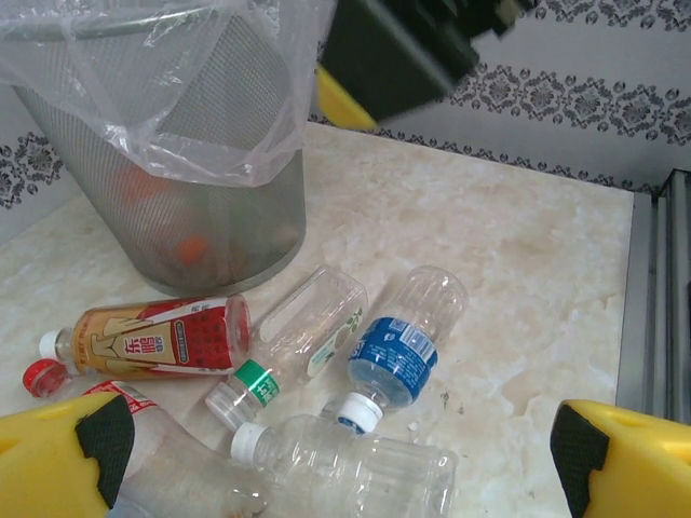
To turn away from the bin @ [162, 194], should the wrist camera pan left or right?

Right

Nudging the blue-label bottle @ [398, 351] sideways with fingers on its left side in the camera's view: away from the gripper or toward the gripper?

Away from the gripper

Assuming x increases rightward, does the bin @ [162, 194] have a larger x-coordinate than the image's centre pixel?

No

